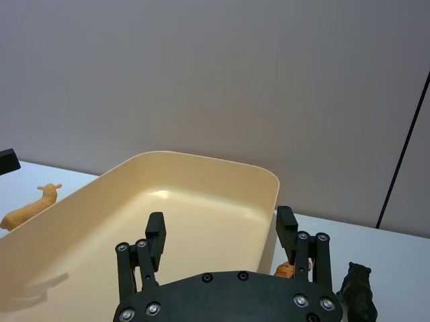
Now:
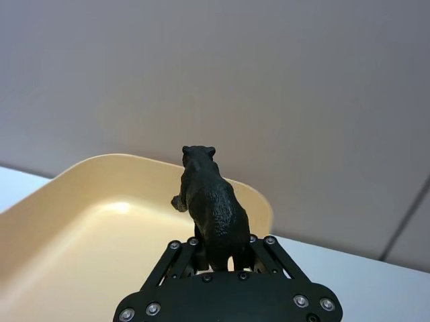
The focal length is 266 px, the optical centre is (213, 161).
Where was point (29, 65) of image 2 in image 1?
[101, 89]
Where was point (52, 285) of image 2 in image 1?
[118, 241]
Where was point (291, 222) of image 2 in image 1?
[299, 199]
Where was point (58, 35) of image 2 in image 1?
[124, 66]
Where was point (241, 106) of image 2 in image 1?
[253, 106]
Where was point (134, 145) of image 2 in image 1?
[173, 144]
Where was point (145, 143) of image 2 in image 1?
[182, 141]
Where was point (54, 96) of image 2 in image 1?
[116, 110]
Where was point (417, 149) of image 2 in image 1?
[385, 128]
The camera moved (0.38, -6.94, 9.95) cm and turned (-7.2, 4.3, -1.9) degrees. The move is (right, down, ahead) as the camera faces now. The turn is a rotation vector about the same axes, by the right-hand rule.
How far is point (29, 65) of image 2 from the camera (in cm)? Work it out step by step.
In image 1: (101, 89)
Lens distortion: small
Corrected for the turn = (101, 89) rotated by (7.2, -4.3, 1.9) degrees = (74, 44)
Shift in x = 74 - 29 = 45 px
Pixels from centre = 74 - 213 = -139 px
Depth = (focal length * move right - pixels from centre * move ahead) / shift = (266 * 0.38 - (-139) * 9.95) / 45 = (101.08 - (-1383.05)) / 45 = 1484.13 / 45 = 33.0 cm
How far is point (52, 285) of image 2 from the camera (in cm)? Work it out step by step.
In image 1: (118, 241)
Lens distortion: small
Corrected for the turn = (118, 241) rotated by (7.2, -4.3, 1.9) degrees = (96, 204)
Shift in y = 204 - 285 = -81 px
Pixels from centre = 204 - 161 = 43 px
Depth = (focal length * move down - pixels from centre * move ahead) / shift = (266 * (-6.94) - 43 * 9.95) / (-81) = (-1846.04 - 427.85) / (-81) = -2273.89 / (-81) = 28.1 cm
